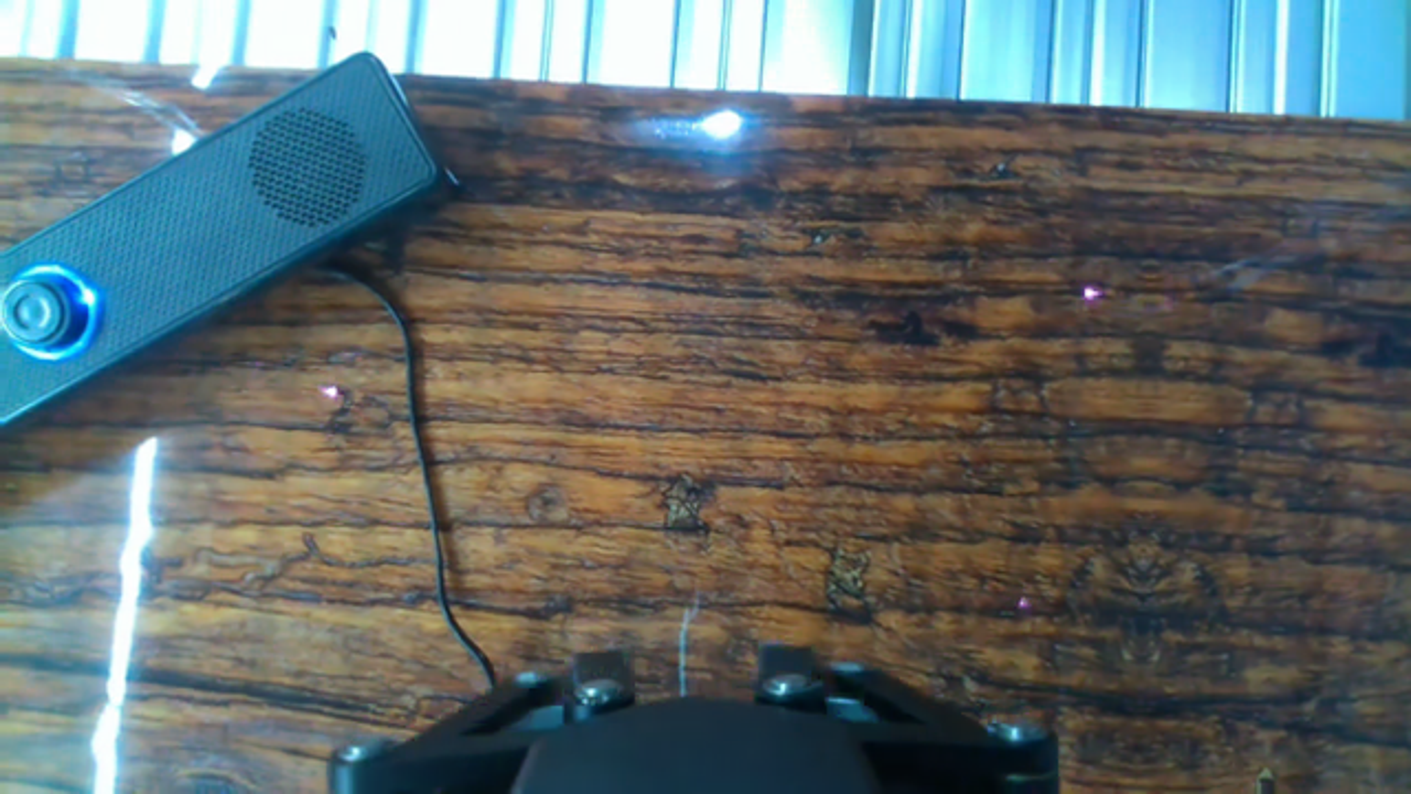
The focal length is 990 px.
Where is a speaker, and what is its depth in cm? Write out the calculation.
Pixel: (272, 195)
Edges: (152, 171), (227, 304)
Size in the image = √((227 - 152)² + (304 - 171)²) = 153 px
Real size ≈ 5.8 cm
Distance = focal length × real size / size in the image = 990 × 5.8 / 153 = 37.5 cm
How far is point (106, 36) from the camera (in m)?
0.454
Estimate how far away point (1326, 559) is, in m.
0.419
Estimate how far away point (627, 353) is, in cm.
43.4
